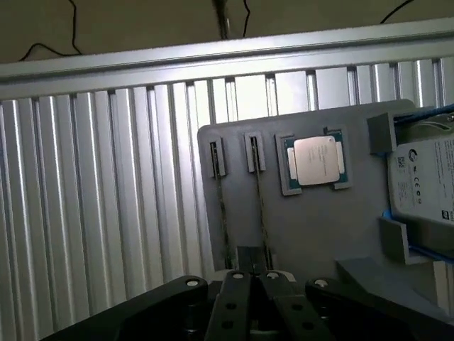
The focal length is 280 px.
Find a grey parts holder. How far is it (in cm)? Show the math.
Location: (322, 225)
Opposite edges: (206, 200), (386, 187)
Apparent span = √((386 - 206)² + (200 - 187)²) = 180 px
True span ≈ 17.0 cm
Distance = focal length × true span / apparent span = 280 × 17.0 / 180 = 26.4 cm
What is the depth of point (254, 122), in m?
0.266
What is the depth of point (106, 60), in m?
0.277
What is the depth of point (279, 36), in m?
0.270
